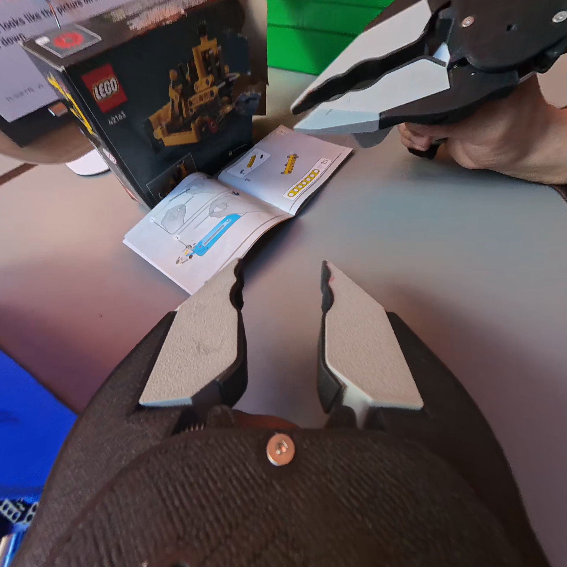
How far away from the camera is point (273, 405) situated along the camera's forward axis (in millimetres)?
155

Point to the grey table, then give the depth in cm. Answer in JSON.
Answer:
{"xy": [429, 245], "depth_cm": 20.8}

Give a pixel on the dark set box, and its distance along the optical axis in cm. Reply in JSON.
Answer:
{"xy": [159, 101], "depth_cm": 17.9}

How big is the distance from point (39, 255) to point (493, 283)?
0.398 meters

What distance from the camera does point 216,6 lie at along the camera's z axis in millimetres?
172

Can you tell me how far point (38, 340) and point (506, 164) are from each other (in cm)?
41.0

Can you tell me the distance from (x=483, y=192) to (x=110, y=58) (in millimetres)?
318

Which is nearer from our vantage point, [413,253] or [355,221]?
[413,253]

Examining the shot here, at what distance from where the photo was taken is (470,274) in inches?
7.58

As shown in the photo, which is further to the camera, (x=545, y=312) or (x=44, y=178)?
(x=44, y=178)

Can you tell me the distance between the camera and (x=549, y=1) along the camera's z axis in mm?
127

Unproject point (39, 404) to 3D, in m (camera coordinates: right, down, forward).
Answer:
(-0.140, 0.070, 0.137)

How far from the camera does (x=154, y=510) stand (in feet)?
0.137

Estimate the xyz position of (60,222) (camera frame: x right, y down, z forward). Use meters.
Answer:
(-0.228, -0.062, 0.243)

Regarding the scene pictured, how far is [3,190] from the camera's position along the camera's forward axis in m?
0.271

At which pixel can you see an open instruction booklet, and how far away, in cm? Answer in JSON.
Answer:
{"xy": [236, 208], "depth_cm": 20.6}

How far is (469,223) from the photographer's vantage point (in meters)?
0.216

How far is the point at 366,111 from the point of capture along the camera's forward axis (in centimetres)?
16.2

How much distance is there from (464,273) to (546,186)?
14.8 cm

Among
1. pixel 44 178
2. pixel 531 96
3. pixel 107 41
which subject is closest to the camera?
pixel 107 41
